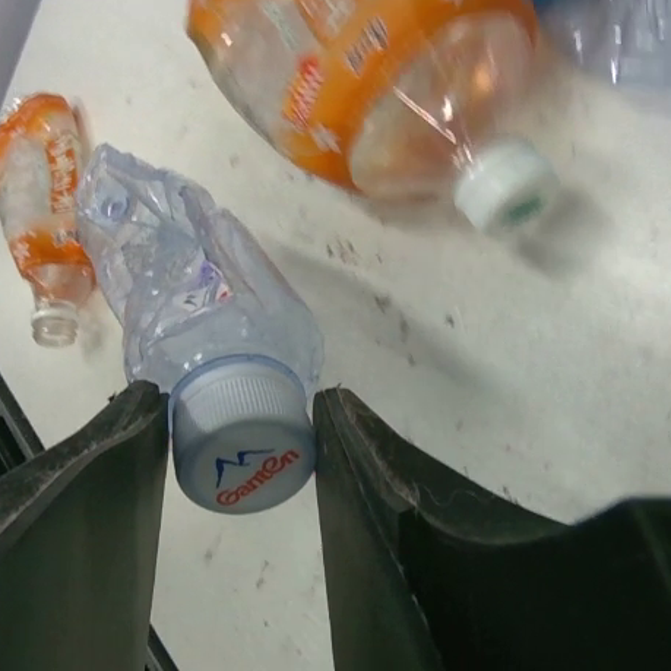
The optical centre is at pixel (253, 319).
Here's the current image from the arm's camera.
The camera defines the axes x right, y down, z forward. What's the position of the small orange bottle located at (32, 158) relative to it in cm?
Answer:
(-16.3, -11.8, 46.5)
